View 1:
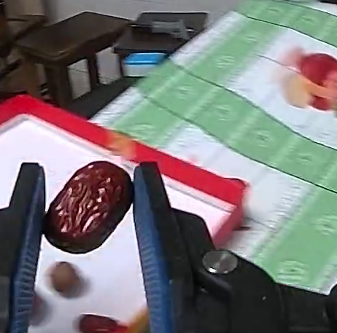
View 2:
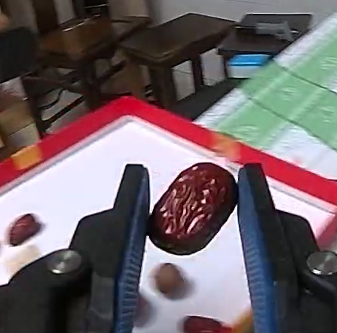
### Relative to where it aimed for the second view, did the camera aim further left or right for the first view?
right

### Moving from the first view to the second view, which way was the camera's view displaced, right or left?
left

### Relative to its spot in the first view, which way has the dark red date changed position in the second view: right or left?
right

